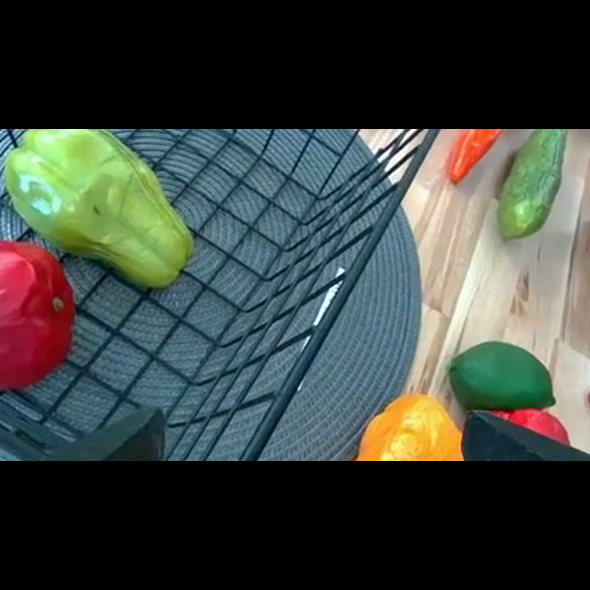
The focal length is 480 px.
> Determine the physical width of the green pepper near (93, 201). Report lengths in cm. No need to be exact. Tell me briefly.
6 centimetres
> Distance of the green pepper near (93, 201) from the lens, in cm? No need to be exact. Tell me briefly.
24 centimetres from the camera.
